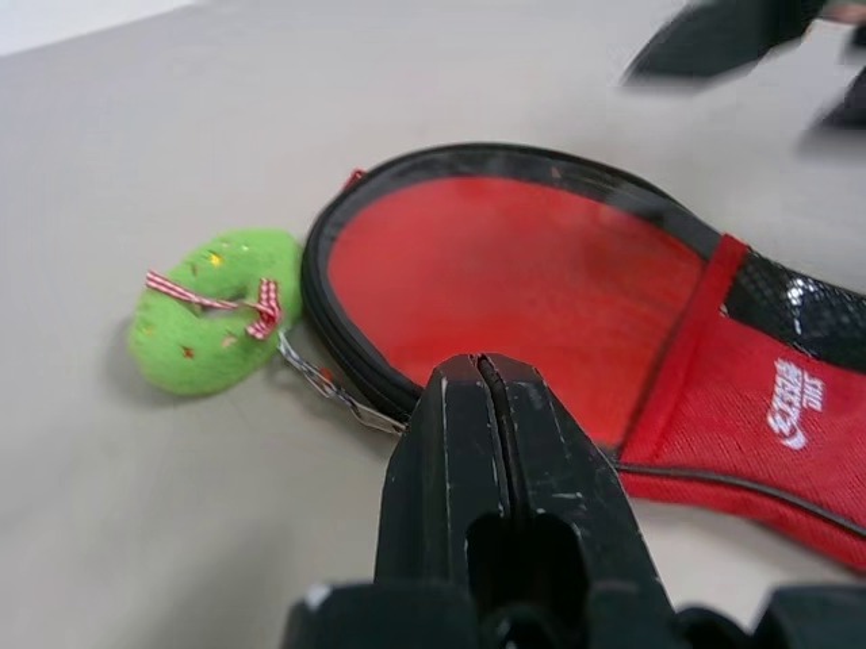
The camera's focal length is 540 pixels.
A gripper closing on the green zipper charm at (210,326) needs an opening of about 6.5 cm.
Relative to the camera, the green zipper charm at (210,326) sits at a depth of 18.2 cm.
